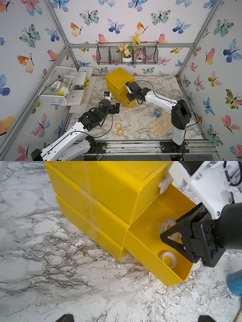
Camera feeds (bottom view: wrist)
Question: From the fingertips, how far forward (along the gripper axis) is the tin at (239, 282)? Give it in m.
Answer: 0.218

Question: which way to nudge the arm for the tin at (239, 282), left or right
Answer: right

